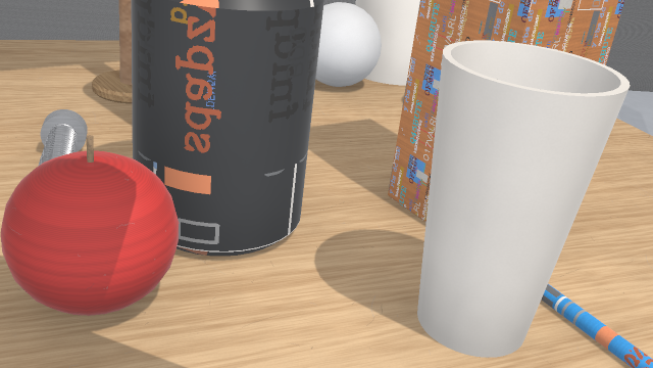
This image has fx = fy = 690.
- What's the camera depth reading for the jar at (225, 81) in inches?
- ~11.1 in
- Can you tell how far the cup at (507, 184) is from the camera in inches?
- ~9.5 in
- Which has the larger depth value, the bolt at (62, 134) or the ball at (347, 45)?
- The ball
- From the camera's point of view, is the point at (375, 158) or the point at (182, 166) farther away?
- The point at (375, 158)
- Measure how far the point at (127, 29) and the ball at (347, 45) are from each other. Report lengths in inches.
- ~6.5 in
